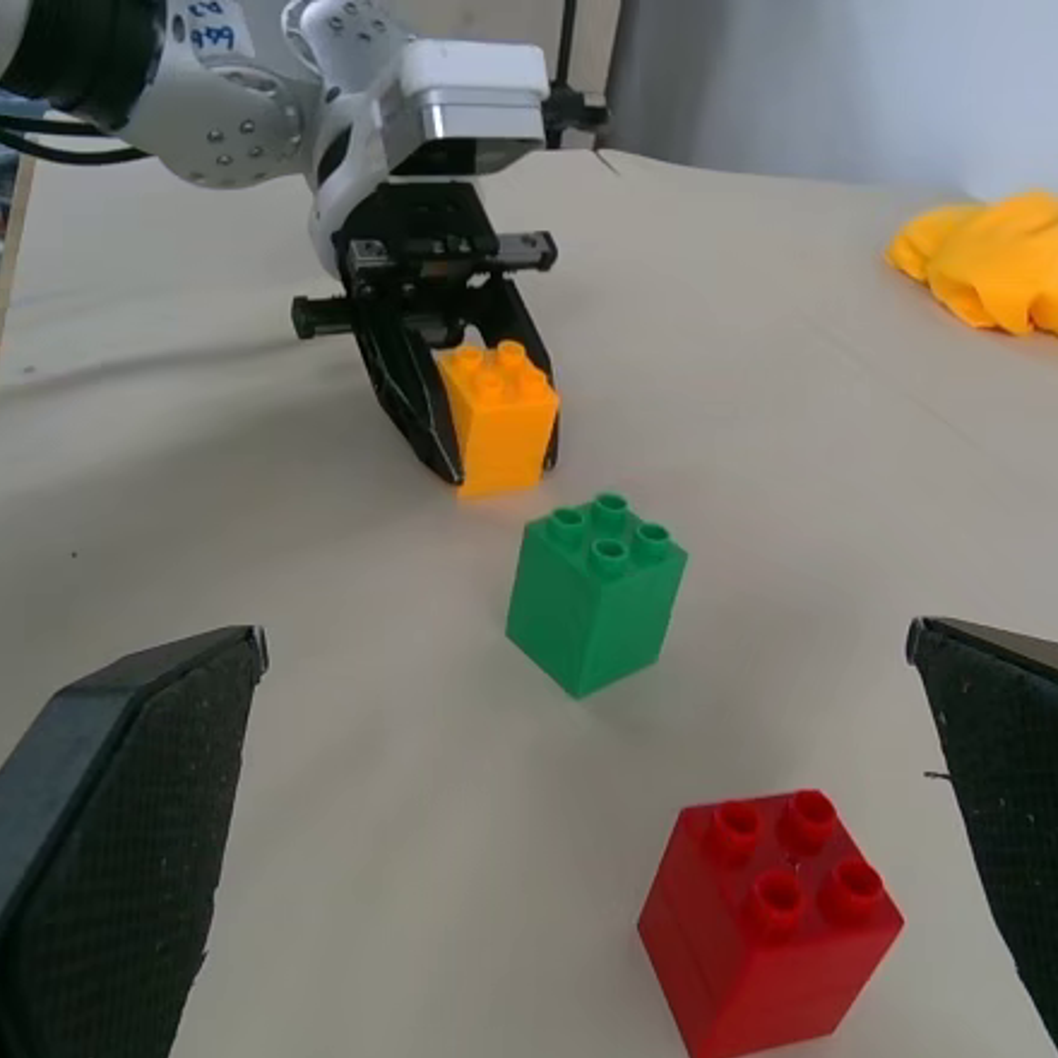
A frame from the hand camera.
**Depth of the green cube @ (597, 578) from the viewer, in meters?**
0.232 meters

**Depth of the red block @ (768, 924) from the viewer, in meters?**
0.154 meters

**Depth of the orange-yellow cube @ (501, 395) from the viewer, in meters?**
0.303 meters

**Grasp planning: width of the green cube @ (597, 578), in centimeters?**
4.2 centimeters

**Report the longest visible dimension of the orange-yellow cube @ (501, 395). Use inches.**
1.8 inches

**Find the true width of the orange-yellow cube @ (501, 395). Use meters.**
0.033 meters

